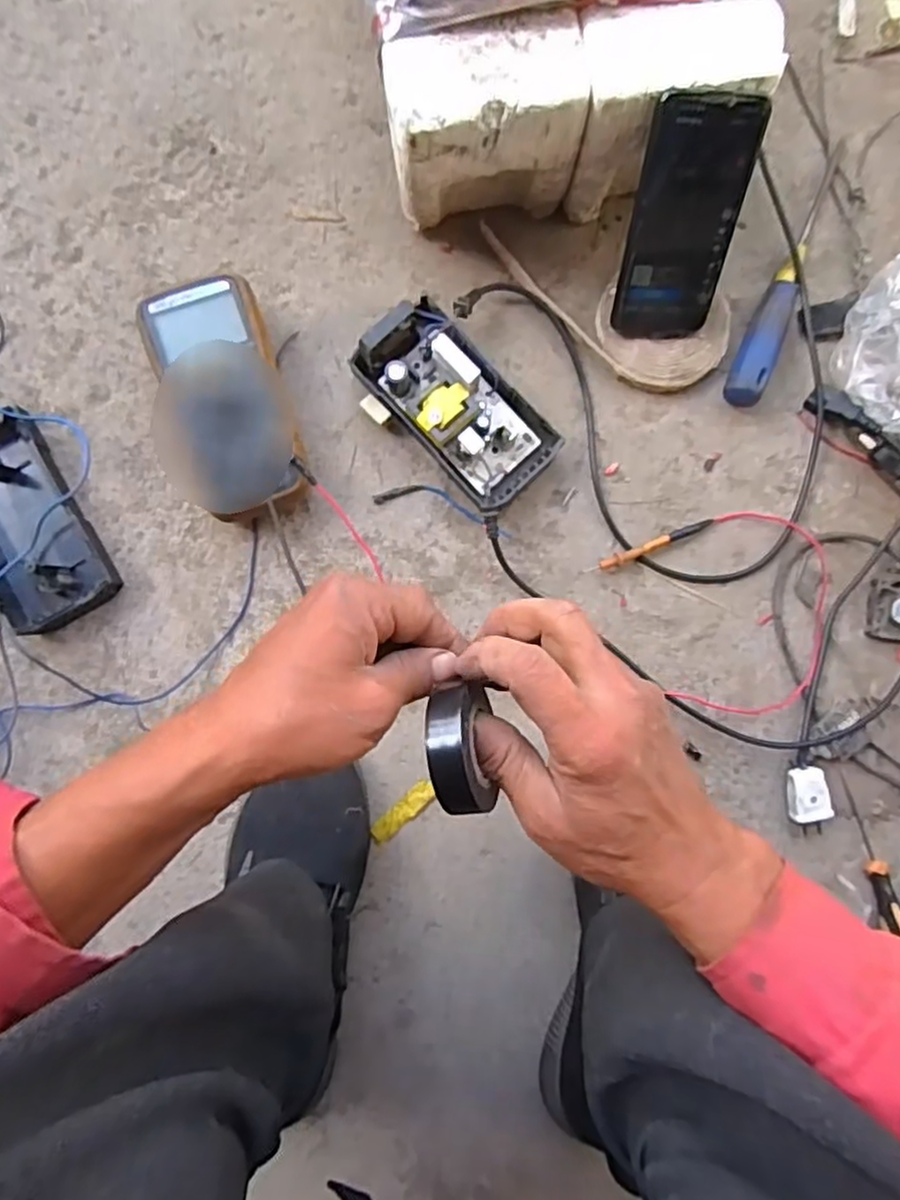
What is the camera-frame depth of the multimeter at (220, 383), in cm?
54.0
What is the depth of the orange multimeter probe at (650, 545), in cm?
57.6
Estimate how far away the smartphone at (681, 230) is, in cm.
50.5
